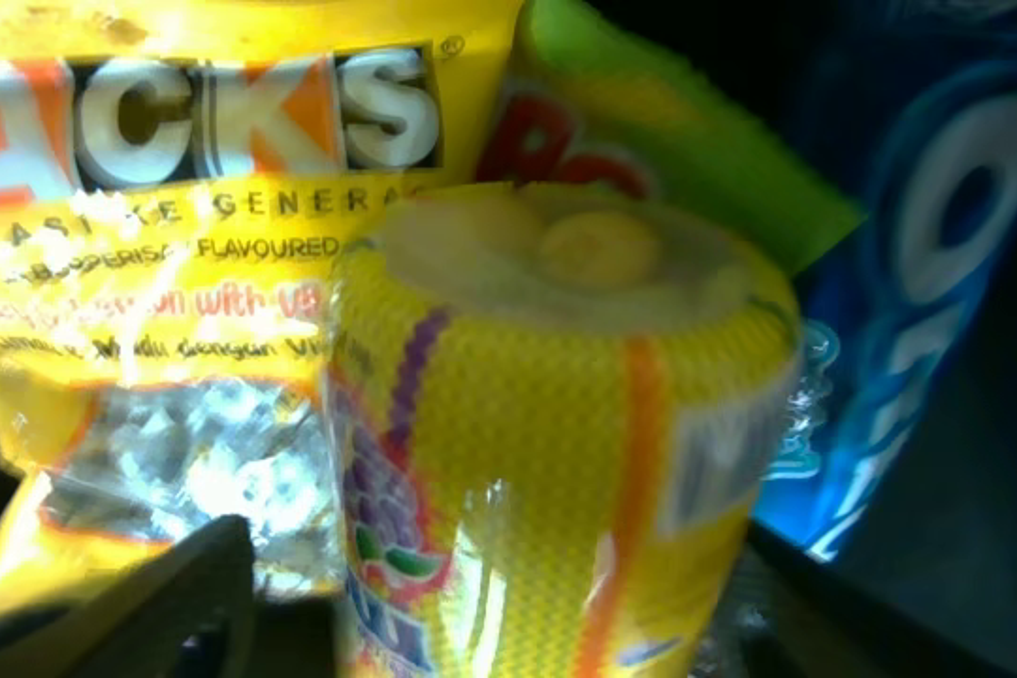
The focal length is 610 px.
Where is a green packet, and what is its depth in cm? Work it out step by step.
Location: (616, 119)
Endpoints: (506, 83), (824, 178)
Size in pixels = √((824 - 506)² + (178 - 83)²) = 332 px
Physical size ≈ 4.9 cm
Distance from the camera = focal length × physical size / size in pixels = 610 × 4.9 / 332 = 9.0 cm
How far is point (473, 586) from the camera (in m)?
0.067
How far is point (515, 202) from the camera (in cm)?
8.3
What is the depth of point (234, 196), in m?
0.085
